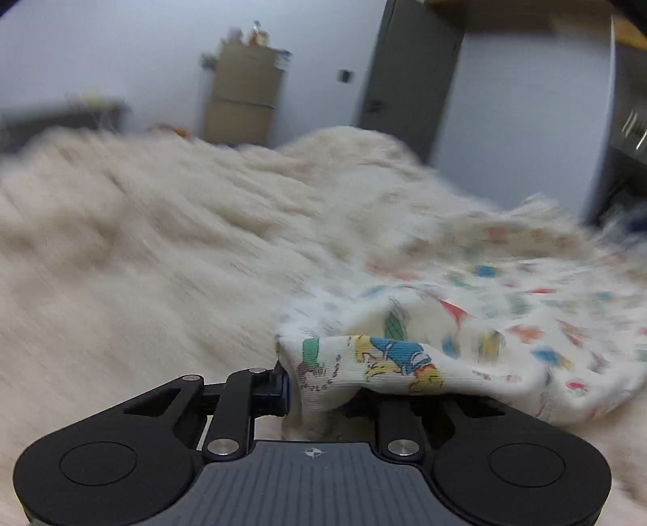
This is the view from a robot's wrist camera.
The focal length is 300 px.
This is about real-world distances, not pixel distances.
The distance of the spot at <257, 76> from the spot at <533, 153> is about 198 centimetres.
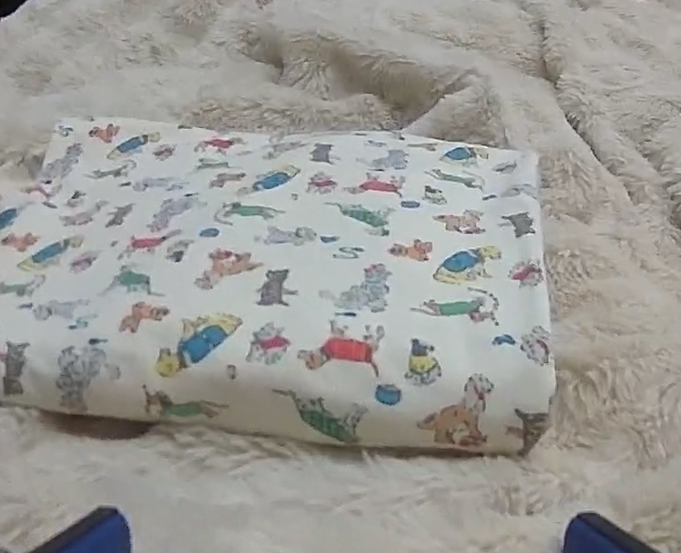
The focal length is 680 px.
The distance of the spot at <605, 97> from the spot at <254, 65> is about 27 centimetres.
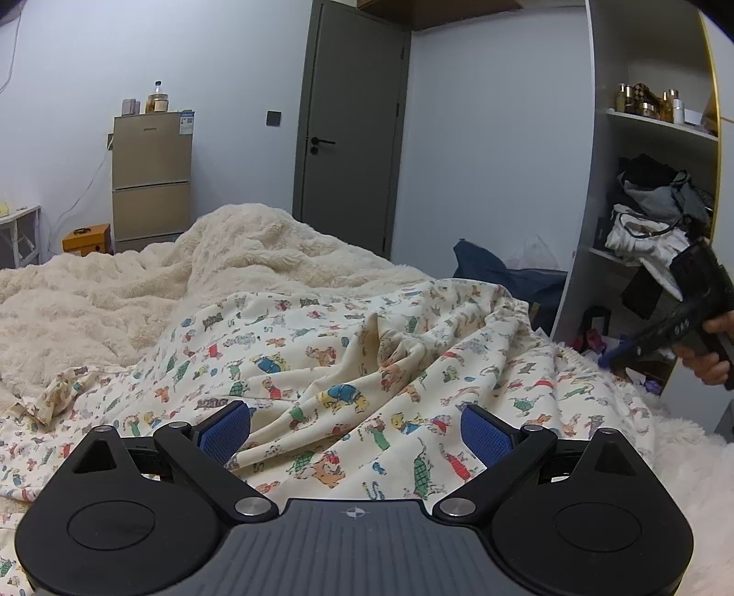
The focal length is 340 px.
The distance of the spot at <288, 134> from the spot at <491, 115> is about 136 centimetres.
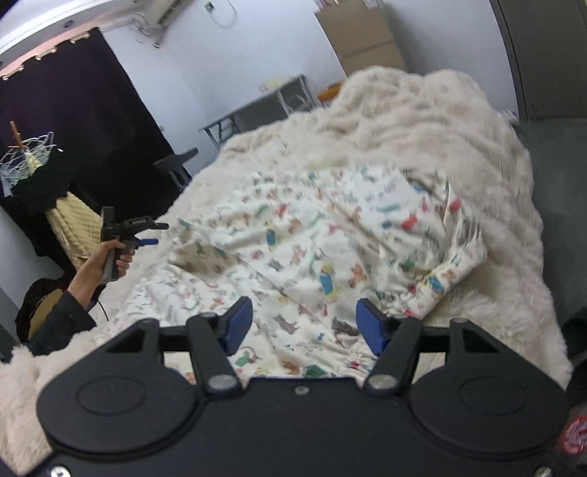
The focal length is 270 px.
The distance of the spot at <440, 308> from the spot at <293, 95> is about 222 centimetres.
